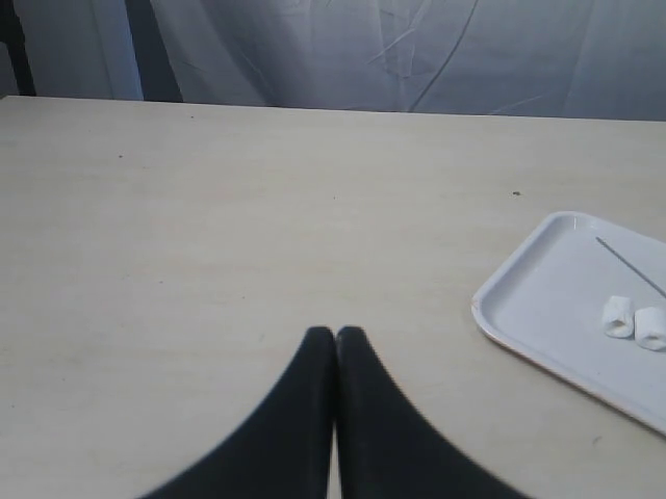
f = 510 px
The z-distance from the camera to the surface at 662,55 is 724 mm.
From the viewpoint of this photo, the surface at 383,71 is 790 mm away.
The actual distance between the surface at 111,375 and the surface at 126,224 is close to 170 mm.
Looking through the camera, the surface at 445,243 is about 437 mm away.
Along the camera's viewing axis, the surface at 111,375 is 319 mm out.
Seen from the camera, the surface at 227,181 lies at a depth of 520 mm.
